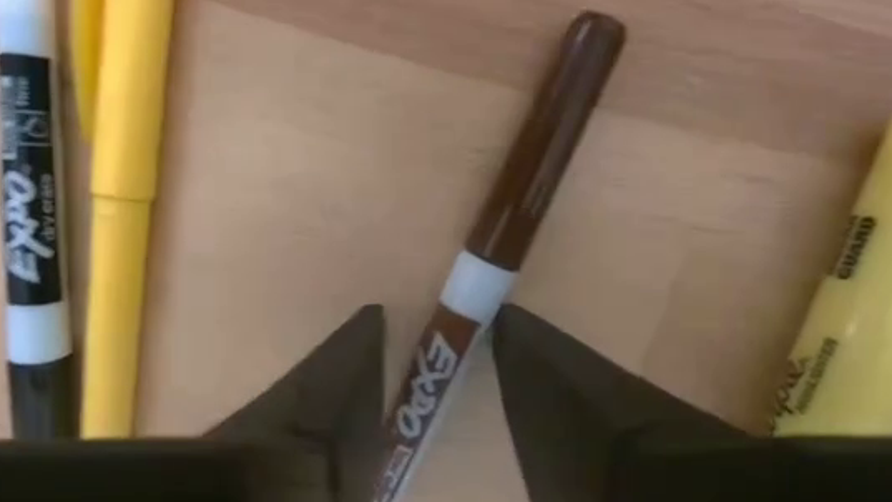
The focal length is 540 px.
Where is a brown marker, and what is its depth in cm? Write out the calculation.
Pixel: (534, 168)
Endpoints: (456, 257), (511, 284)
Size in pixels = √((511 − 456)² + (284 − 257)²) = 61 px
Physical size ≈ 1.1 cm
Depth = focal length × physical size ÷ size in pixels = 540 × 1.1 ÷ 61 = 9.7 cm
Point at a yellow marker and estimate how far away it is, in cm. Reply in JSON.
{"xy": [127, 183], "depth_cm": 10.0}
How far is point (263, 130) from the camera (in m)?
0.102
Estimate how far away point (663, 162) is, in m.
0.098
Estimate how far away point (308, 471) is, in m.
0.044
